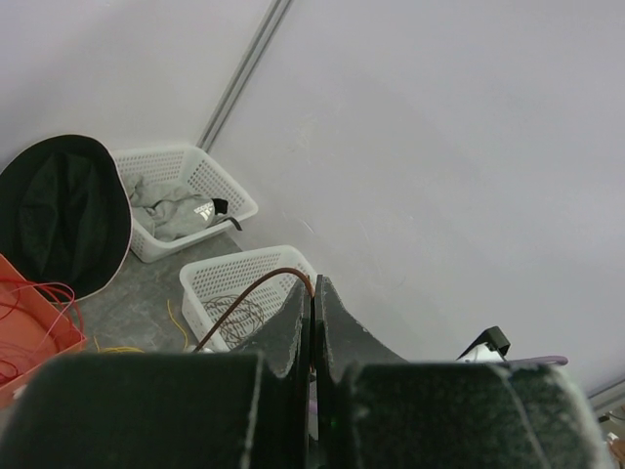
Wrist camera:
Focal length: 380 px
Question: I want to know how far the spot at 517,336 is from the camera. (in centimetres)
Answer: The spot at 517,336 sits about 77.3cm away.

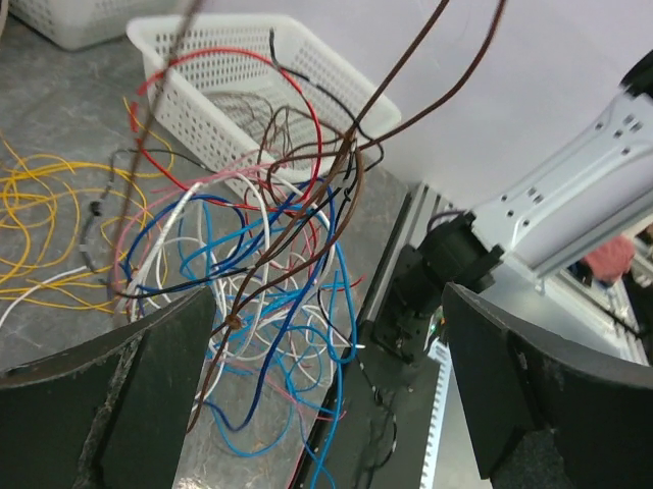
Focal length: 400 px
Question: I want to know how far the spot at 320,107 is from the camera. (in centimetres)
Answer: The spot at 320,107 sits about 69.6cm away.

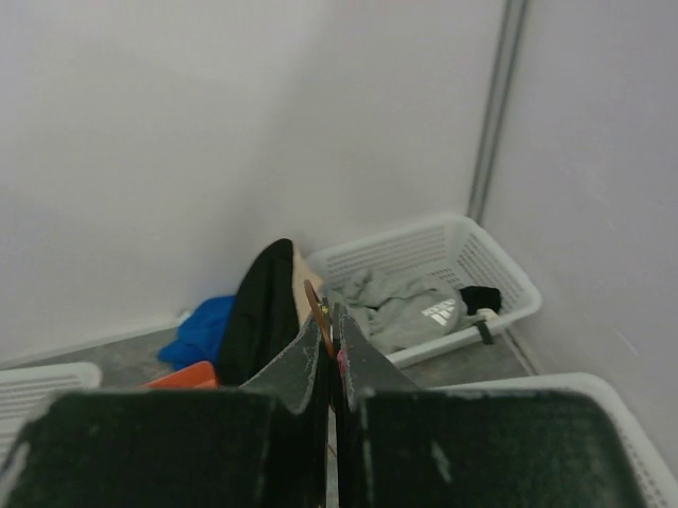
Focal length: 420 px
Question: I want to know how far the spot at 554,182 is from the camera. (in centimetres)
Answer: The spot at 554,182 sits about 59.5cm away.

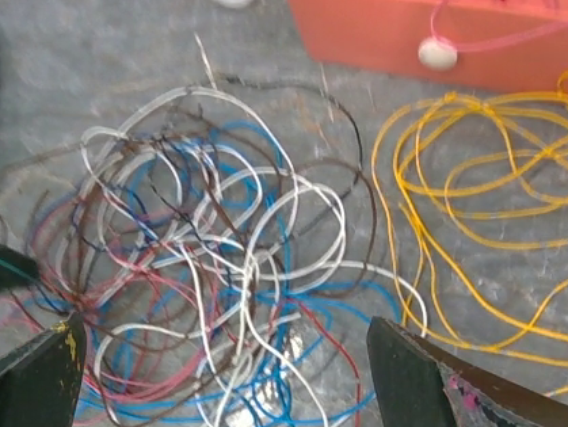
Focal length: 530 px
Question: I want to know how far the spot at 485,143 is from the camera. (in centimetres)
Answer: The spot at 485,143 sits about 32.2cm away.

